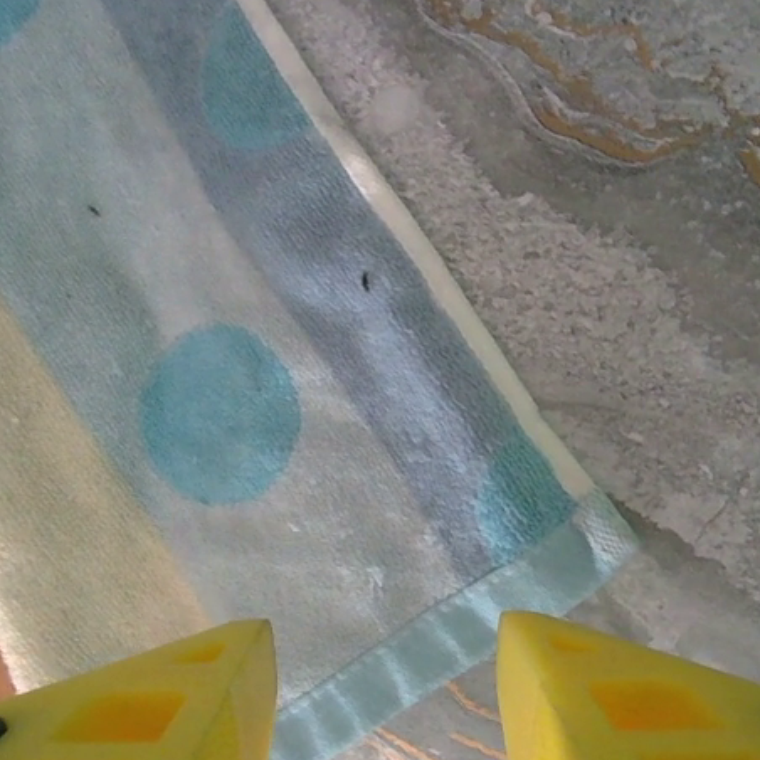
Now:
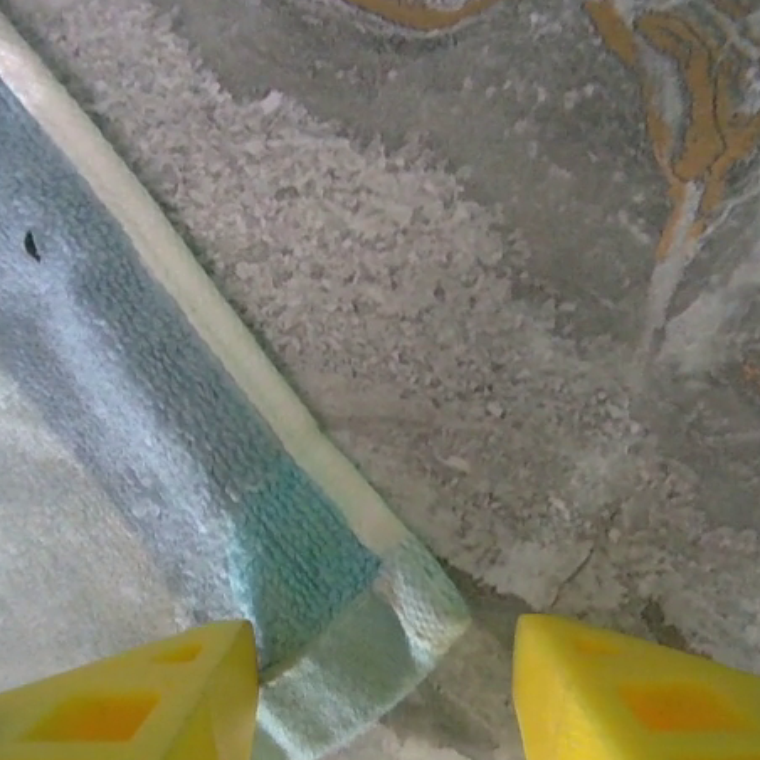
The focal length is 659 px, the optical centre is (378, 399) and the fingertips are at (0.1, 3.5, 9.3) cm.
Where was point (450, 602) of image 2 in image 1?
[626, 531]
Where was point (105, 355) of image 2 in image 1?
[409, 352]
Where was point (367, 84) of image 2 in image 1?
[591, 192]
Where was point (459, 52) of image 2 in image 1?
[654, 177]
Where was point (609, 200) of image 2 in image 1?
[749, 273]
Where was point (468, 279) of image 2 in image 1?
[651, 317]
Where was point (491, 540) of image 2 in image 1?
[656, 491]
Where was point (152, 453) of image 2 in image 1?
[429, 418]
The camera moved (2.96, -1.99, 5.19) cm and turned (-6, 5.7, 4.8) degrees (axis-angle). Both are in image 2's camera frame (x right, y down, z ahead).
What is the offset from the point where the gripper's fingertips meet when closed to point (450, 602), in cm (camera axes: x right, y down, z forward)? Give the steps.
Same point in image 1: (626, 531)
Lens distortion: small
Corrected for the turn = (626, 531) rotated by (6, -5.7, -4.8) degrees = (558, 440)
Parallax in y = 440 - 602 = -162 px
Pixels from centre = 440 - 399 = 41 px
Depth = (focal length · move down - pixels from centre · move ahead) / parallax = (659 · (-1.99) - 41 · 5.19) / (-162) = (-1311.41 - 212.79) / (-162) = -1524.2 / (-162) = 9.4 cm
Right of the camera = (x - centre x) · depth / focal length = (450 - 378) · 9.4 / 659 = 1.0 cm
Down from the camera = (y - centre y) · depth / focal length = (602 - 399) · 9.4 / 659 = 2.9 cm
Offset = (right, down, depth) - fingertips = (1.0, 2.9, 9.4) - (0.1, 3.5, 9.3) = (0.9, -0.6, 0.1) cm
If I closed now, would that point be between the fingertips? yes
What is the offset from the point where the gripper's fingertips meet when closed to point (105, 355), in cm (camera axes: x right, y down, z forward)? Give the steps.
Same point in image 1: (409, 352)
Lens distortion: small
Corrected for the turn = (409, 352) rotated by (6, -5.7, -4.8) degrees = (336, 282)
Parallax in x = 336 - 105 = 231 px
Pixels from centre = 336 - 378 = -42 px
Depth = (focal length · move right - pixels from centre · move ahead) / parallax = (659 · 2.96 - (-42) · 5.19) / 231 = (1950.64 - (-217.98)) / 231 = 2168.62 / 231 = 9.4 cm
Right of the camera = (x - centre x) · depth / focal length = (105 - 378) · 9.4 / 659 = -3.9 cm
Down from the camera = (y - centre y) · depth / focal length = (355 - 399) · 9.4 / 659 = -0.6 cm
Offset = (right, down, depth) - fingertips = (-3.9, -0.6, 9.4) - (0.1, 3.5, 9.3) = (-4.0, -4.1, 0.1) cm
If I closed now, would that point be between the fingertips? no
